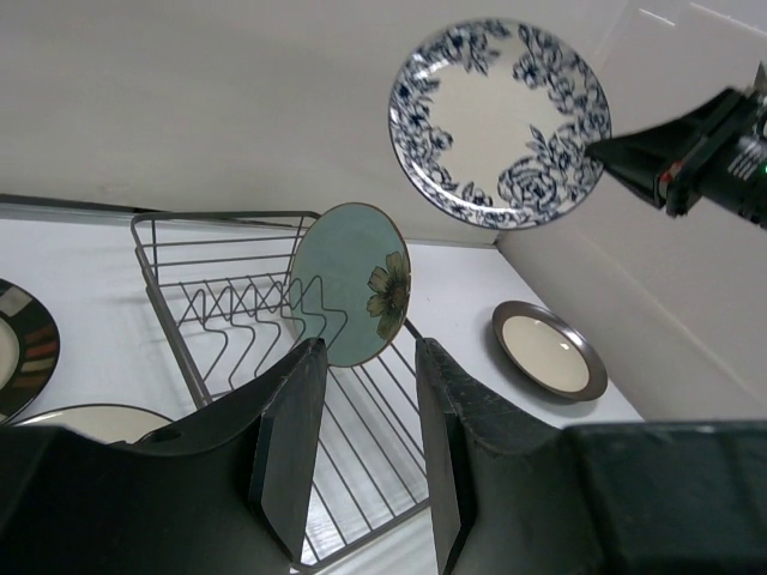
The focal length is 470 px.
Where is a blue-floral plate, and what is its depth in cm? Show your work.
Location: (499, 108)
Edge pixels: (390, 123), (610, 123)
Size in the image = 610 − 390 = 220 px
Real size ≈ 21.5 cm
Depth = focal length × real size ÷ size in the image = 470 × 21.5 ÷ 220 = 45.9 cm
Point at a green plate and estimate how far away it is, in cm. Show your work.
Location: (350, 270)
Edge pixels: (349, 204), (349, 365)
Size in the image = 365 − 204 = 161 px
Real size ≈ 19.4 cm
Depth = focal length × real size ÷ size in the image = 470 × 19.4 ÷ 161 = 56.6 cm
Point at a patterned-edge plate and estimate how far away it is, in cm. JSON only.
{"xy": [30, 346], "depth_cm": 44.5}
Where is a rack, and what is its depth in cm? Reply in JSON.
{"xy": [213, 268], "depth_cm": 65.1}
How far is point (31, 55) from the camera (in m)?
0.511
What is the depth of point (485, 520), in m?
0.059
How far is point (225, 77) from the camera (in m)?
0.615
